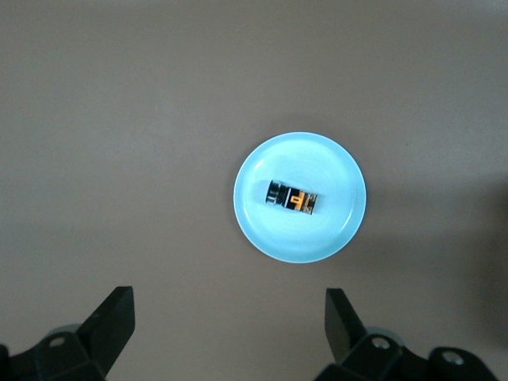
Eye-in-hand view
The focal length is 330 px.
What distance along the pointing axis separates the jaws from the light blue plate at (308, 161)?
12in
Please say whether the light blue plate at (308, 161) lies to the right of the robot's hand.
Yes
